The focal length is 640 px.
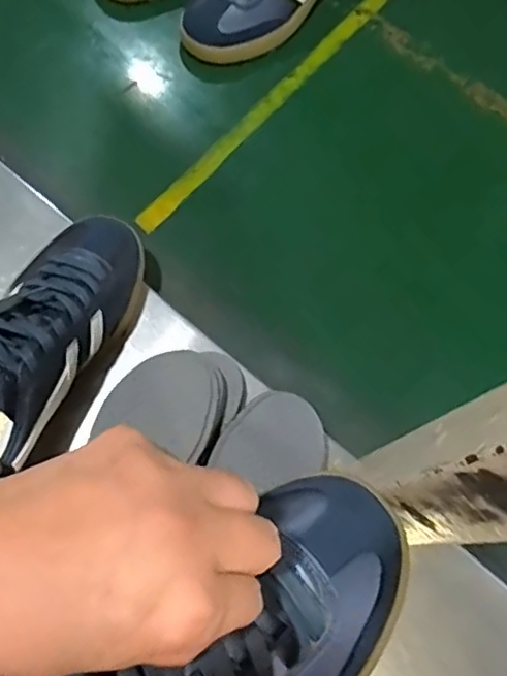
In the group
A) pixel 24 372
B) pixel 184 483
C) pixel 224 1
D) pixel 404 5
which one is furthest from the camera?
pixel 404 5

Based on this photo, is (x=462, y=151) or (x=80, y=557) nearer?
(x=80, y=557)

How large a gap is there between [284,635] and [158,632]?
97 mm

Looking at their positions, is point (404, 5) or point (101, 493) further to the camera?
point (404, 5)

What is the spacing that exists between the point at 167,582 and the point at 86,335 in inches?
11.65

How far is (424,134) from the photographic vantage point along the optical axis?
23.39 inches

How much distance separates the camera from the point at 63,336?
43.0 cm

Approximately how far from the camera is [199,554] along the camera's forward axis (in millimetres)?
192

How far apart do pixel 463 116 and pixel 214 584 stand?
0.517m

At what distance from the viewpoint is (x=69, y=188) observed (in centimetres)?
64.5

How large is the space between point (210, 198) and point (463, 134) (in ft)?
0.763

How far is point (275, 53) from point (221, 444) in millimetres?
426

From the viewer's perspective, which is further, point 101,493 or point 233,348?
point 233,348

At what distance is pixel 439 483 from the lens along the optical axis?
24.8 centimetres

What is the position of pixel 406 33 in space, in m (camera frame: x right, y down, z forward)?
(0.161, -0.323, 0.693)

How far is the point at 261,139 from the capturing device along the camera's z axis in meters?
0.626

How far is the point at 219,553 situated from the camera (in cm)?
20.3

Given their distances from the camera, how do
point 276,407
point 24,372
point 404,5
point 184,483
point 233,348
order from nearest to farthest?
point 184,483, point 24,372, point 276,407, point 233,348, point 404,5

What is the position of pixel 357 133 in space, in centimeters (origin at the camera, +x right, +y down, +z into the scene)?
(9.6, -19.1, 60.9)

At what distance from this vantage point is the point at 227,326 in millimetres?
580

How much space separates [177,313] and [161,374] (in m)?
0.106

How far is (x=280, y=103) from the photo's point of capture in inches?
25.59

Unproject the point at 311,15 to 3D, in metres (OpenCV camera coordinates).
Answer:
(0.061, -0.344, 0.688)
